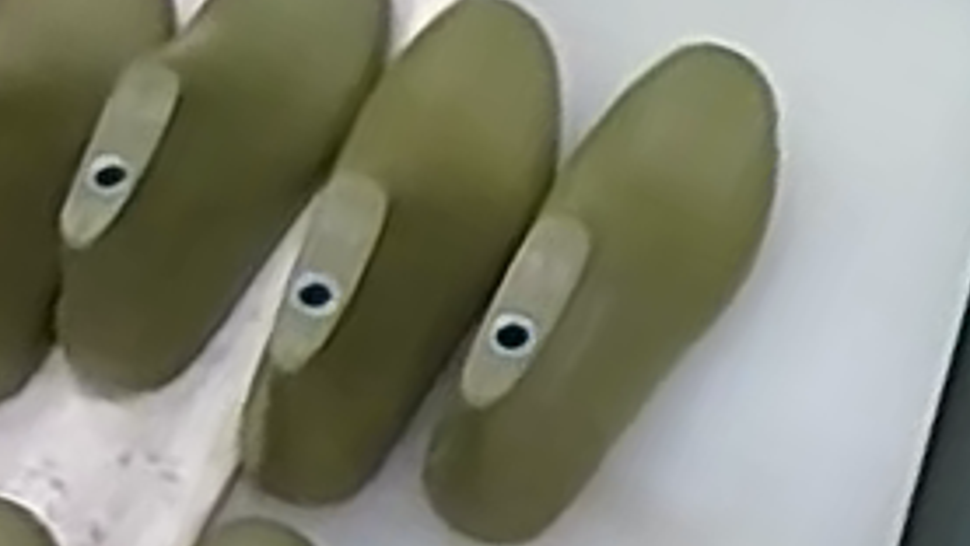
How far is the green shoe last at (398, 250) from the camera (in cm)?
71.2
